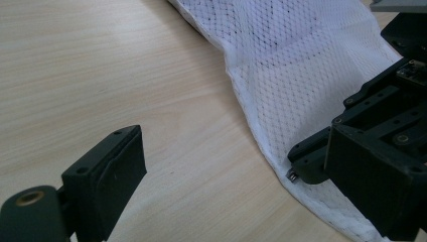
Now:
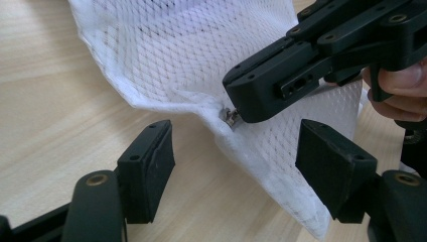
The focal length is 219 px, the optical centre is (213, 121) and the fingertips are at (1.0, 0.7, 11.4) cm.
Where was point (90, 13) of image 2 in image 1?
[234, 57]
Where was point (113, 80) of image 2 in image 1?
[243, 103]
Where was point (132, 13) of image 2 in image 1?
[251, 54]
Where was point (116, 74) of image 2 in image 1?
[246, 96]
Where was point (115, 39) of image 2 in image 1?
[247, 74]
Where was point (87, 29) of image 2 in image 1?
[231, 67]
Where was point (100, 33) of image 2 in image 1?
[238, 70]
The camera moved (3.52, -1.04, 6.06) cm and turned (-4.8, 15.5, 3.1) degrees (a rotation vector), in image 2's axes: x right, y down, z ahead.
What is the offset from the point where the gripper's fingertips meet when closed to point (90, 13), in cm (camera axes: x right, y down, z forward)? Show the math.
Same point in image 1: (234, 57)
Lens distortion: small
Without the rotation = (234, 57) rotated by (4.8, -15.5, -3.1) degrees = (170, 36)
Parallax in x = 170 - 90 = 80 px
Pixels from centre = 170 - 213 = -43 px
Depth = (focal length × move right - pixels from centre × move ahead) / parallax = (219 × 3.52 - (-43) × 6.06) / 80 = (770.88 - (-260.58)) / 80 = 1031.46 / 80 = 12.9 cm
Right of the camera = (x - centre x) × depth / focal length = (90 - 213) × 12.9 / 219 = -7.2 cm
Down from the camera = (y - centre y) × depth / focal length = (13 - 121) × 12.9 / 219 = -6.4 cm
Offset = (right, down, depth) - fingertips = (-7.2, -6.4, 12.9) - (1.0, 0.7, 11.4) = (-8.2, -7.1, 1.5) cm
Would closing now pinch that exact spot? no
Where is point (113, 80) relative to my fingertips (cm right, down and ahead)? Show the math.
Same point in image 1: (243, 103)
Lens distortion: small
Without the rotation = (243, 103) rotated by (4.8, -15.5, -3.1) degrees = (182, 84)
Parallax in x = 182 - 113 = 69 px
Pixels from centre = 182 - 213 = -31 px
Depth = (focal length × move right - pixels from centre × move ahead) / parallax = (219 × 3.52 - (-31) × 6.06) / 69 = (770.88 - (-187.86)) / 69 = 958.74 / 69 = 13.9 cm
Right of the camera = (x - centre x) × depth / focal length = (113 - 213) × 13.9 / 219 = -6.3 cm
Down from the camera = (y - centre y) × depth / focal length = (80 - 121) × 13.9 / 219 = -2.6 cm
Offset = (right, down, depth) - fingertips = (-6.3, -2.6, 13.9) - (1.0, 0.7, 11.4) = (-7.3, -3.3, 2.5) cm
Would closing now pinch that exact spot? no
